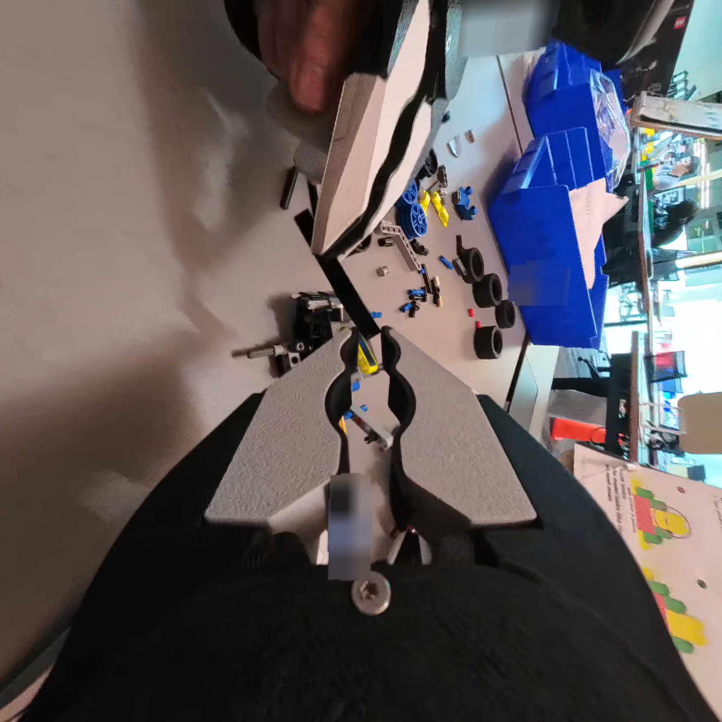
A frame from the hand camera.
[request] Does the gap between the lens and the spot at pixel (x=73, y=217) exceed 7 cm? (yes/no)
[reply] yes
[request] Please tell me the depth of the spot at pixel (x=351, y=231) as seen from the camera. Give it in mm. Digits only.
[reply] 146
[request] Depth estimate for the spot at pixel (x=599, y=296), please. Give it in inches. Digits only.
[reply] 23.6
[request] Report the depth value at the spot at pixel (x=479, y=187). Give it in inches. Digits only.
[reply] 17.9
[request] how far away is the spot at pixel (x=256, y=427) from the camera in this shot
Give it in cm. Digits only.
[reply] 8.4
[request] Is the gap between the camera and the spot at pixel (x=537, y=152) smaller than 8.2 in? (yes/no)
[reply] no
